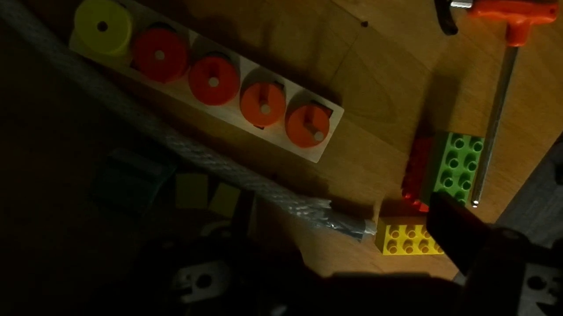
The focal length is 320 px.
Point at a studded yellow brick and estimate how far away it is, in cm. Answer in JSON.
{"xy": [406, 240], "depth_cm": 30.8}
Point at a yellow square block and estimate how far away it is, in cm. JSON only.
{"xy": [192, 191], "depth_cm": 27.9}
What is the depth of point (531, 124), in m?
0.312
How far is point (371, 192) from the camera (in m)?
0.312
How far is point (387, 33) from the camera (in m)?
0.275
